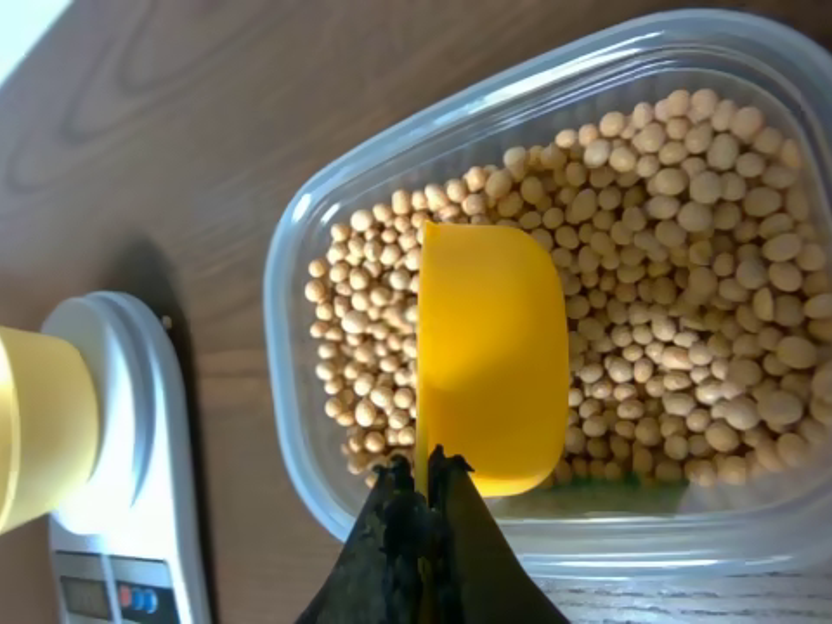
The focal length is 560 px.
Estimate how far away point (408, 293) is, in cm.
17.8
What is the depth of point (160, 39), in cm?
37.0
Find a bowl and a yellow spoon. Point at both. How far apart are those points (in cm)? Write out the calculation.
Bowl: at (14, 430), depth ~ 27.0 cm
Yellow spoon: at (491, 356), depth ~ 11.3 cm
Gap across the image ~ 21.3 cm
Depth gap = 27.0 - 11.3 = 15.7 cm
Total distance = sqrt(gap across the image**2 + depth gap**2) = sqrt(21.3**2 + 15.7**2) = 26.5 cm
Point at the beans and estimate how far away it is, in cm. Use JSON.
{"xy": [690, 260], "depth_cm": 13.5}
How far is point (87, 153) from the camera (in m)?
0.423
